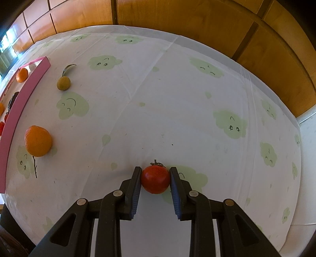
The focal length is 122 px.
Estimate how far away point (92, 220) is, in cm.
6.2
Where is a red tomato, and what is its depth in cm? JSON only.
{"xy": [155, 179], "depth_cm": 10.5}
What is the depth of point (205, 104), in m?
0.162
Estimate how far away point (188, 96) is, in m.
0.163
